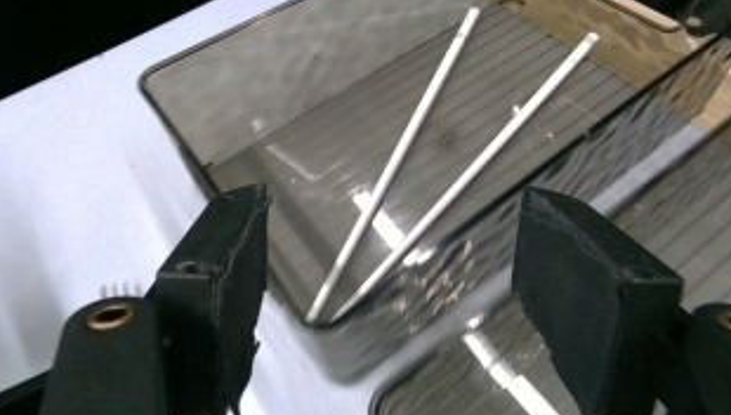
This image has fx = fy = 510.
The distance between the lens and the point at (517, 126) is 0.296 m.
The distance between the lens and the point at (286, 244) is 0.267 m.
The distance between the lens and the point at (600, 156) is 0.220 m.
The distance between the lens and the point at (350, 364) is 0.203 m.
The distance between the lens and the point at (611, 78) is 0.309 m.
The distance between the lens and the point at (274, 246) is 0.267 m.
